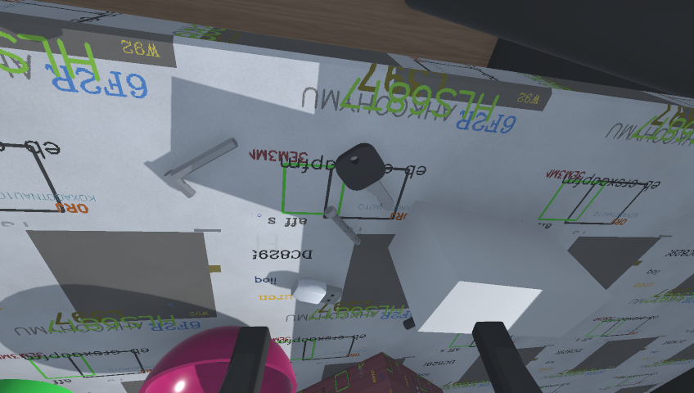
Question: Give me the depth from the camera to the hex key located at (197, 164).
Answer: 4.8 in

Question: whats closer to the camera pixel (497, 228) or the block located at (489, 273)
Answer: The block located at (489, 273)

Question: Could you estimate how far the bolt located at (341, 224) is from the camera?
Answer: 6.0 in

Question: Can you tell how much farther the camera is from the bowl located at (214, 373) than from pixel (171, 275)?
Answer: 2.1 in

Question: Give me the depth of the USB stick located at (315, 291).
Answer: 6.9 in

